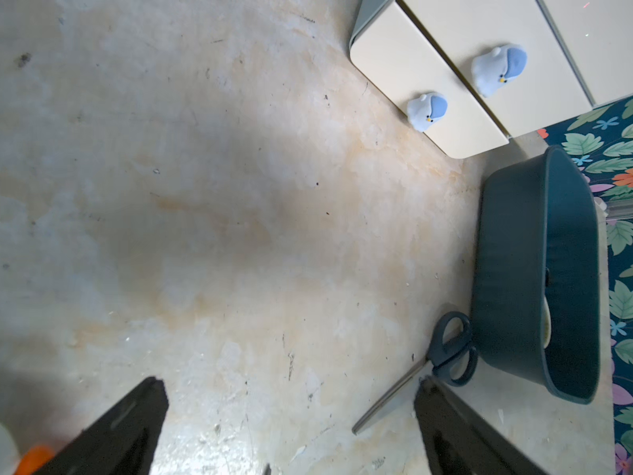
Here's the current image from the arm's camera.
What depth would a depth sensor at the camera report for the dark-blue-handled scissors? Answer: About 0.25 metres
Where does the dark-blue-handled scissors sit, left or right, with respect to the gripper? Answer: Right
